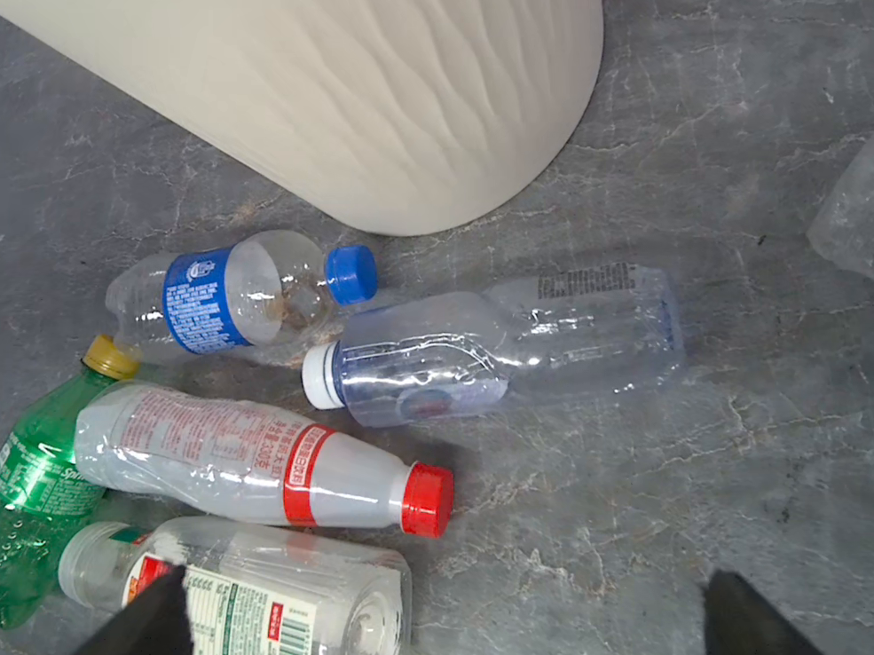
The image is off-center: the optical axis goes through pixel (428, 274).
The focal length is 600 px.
1. the fingertips are the origin. camera axes are x right, y down, z forward. where is the green bottle, in mm?
[-230, 72, 243]
